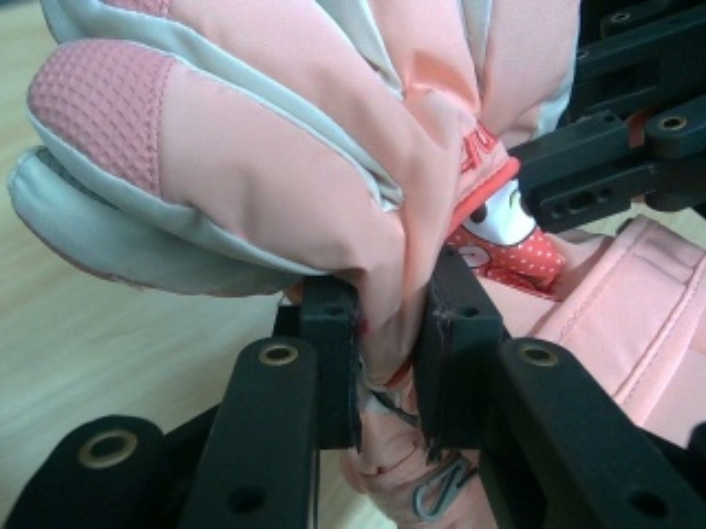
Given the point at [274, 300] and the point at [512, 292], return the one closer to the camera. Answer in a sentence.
The point at [512, 292] is nearer.
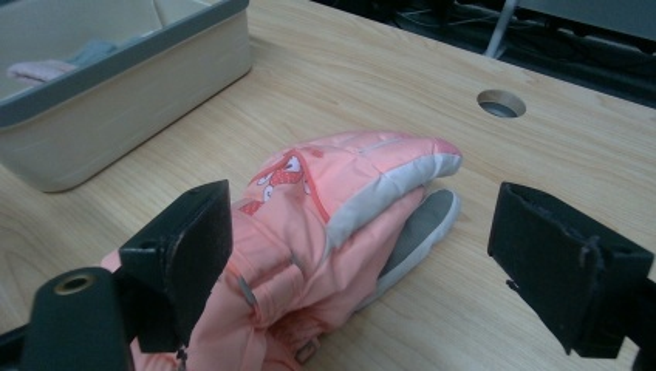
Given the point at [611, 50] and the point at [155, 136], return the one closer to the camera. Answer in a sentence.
The point at [155, 136] is nearer.
